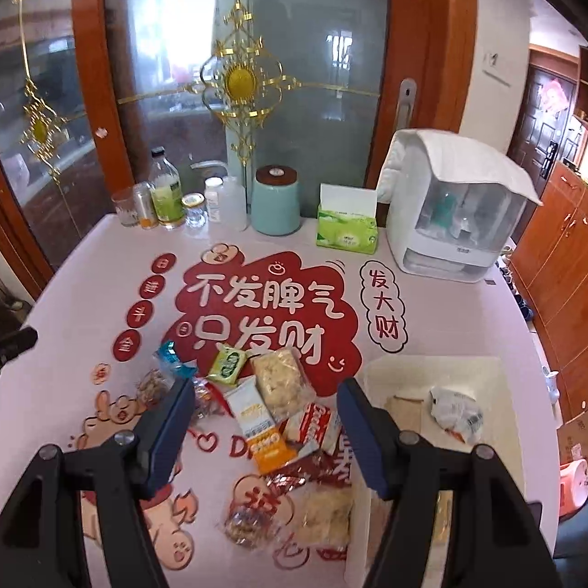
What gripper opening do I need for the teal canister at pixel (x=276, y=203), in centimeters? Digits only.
10.0
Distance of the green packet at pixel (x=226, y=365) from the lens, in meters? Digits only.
0.393
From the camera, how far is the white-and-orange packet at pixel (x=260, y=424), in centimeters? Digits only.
33.1
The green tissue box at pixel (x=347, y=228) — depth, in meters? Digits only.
0.535
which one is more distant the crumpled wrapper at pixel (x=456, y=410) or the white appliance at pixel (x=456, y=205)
white appliance
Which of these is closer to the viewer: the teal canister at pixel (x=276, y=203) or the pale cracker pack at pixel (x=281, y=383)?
pale cracker pack
